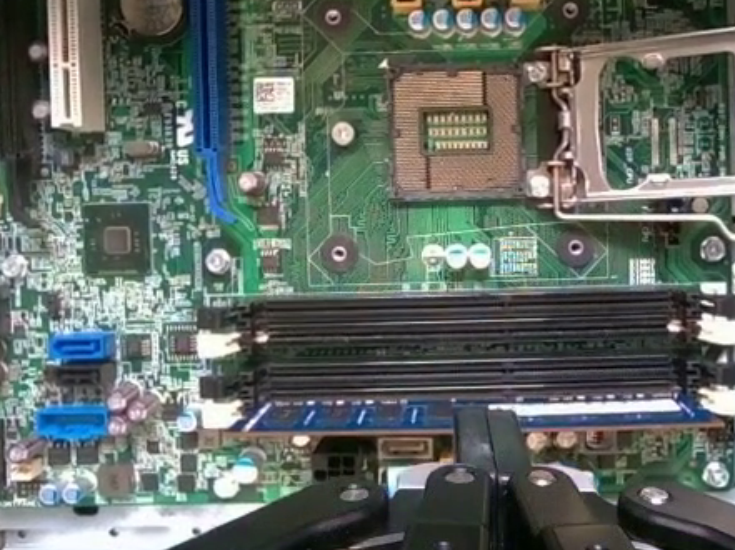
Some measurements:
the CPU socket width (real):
0.040 m.
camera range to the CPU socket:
0.208 m.
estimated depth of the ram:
0.196 m.
